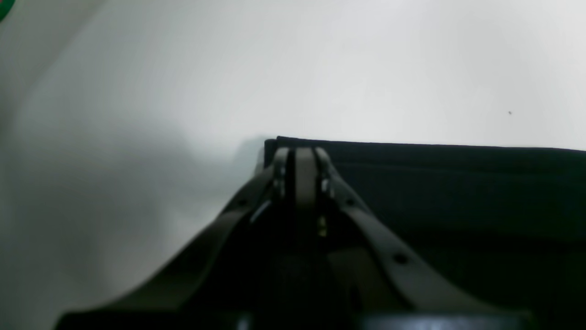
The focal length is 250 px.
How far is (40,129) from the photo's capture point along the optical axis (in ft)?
0.739

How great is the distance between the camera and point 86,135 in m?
0.223

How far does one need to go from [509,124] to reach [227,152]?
245mm

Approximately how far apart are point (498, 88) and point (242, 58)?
22.8 centimetres

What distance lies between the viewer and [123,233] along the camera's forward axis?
21.5 centimetres

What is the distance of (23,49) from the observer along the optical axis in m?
0.228

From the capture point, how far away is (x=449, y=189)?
0.190 meters

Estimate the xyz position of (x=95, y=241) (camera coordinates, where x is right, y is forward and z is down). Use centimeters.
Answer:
(-17.7, 21.5, 6.4)

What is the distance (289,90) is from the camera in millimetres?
224

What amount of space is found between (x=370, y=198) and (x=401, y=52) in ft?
0.443

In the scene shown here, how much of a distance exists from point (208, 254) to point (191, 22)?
243mm

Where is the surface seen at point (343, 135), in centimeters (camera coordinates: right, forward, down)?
(3.9, 21.7, -2.8)

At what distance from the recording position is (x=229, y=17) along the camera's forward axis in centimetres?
22.9

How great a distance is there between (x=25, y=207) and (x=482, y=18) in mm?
445

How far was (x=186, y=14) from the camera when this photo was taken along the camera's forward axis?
232 mm

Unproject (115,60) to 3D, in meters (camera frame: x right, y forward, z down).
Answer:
(-0.169, 0.228, -0.099)

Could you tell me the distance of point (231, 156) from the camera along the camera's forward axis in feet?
0.726

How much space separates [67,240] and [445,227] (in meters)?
0.315
